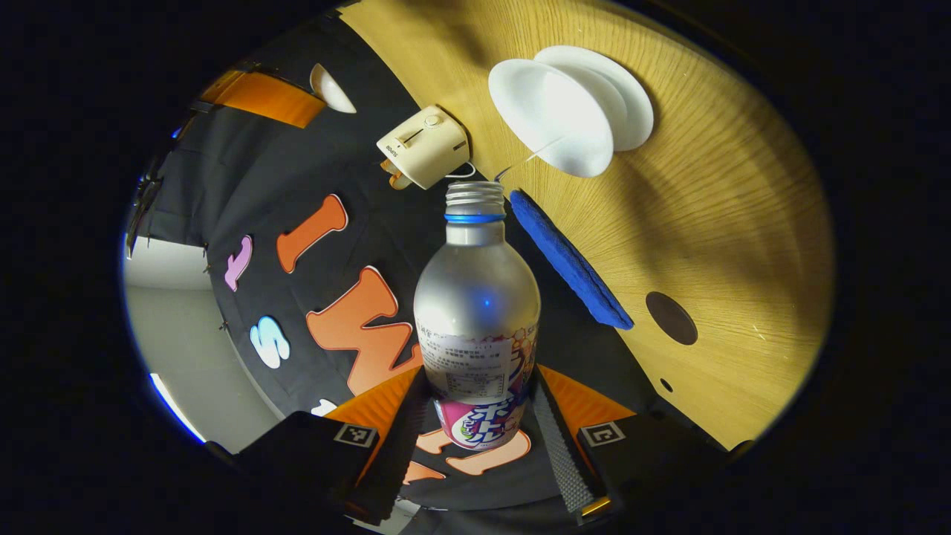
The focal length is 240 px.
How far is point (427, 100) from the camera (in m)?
0.388
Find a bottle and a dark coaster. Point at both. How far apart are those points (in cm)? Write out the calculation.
Bottle: at (477, 312), depth ≈ 9.1 cm
Dark coaster: at (671, 317), depth ≈ 21.0 cm
Offset in the image plane ≈ 23.8 cm
Depth offset = 21.0 − 9.1 = 11.9 cm
Distance = √(offset in the image plane² + depth offset²) = √(23.8² + 11.9²) = 26.6 cm
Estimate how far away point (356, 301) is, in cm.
53.5
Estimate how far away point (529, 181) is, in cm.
33.8
